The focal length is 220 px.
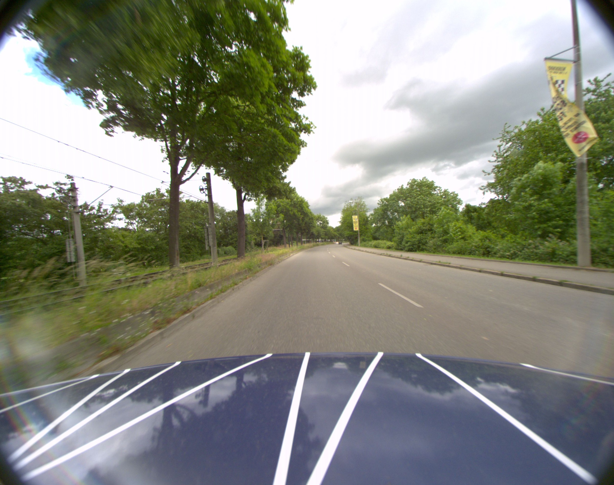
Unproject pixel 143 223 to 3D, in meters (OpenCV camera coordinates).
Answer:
(-19.46, -2.53, 25.43)

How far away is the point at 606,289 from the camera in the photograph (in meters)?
5.80

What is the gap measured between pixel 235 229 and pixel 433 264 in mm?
50565

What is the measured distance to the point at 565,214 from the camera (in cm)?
1128

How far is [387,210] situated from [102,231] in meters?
53.0

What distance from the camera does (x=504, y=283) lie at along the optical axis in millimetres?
7576

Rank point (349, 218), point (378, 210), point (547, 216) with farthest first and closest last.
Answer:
point (349, 218)
point (378, 210)
point (547, 216)

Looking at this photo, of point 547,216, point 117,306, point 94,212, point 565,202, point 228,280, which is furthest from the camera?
point 94,212

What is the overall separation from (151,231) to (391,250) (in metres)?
29.4

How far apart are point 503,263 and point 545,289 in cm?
520

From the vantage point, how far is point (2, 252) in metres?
13.1

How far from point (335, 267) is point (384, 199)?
43259 millimetres

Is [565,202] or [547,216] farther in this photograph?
[547,216]

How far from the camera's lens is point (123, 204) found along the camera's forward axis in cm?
2719

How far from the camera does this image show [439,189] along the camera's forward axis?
44.2 m

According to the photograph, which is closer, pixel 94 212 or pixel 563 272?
pixel 563 272

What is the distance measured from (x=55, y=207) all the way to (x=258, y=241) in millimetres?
53161

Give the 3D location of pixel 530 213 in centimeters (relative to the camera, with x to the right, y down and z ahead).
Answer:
(1265, -180, 1228)

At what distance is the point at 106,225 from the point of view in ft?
72.6

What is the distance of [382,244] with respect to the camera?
36598 millimetres

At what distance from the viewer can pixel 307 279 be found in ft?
32.4

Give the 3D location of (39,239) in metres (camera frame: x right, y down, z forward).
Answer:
(-22.53, -0.42, 18.09)

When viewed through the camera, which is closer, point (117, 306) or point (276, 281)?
point (117, 306)
